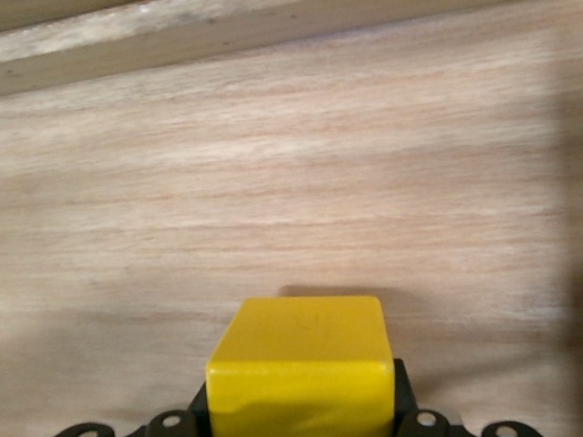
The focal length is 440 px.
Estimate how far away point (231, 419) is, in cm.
11.0
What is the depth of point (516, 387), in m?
0.171
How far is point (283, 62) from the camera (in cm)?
15.8
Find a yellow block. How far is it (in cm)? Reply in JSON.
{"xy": [300, 377], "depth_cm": 10.8}
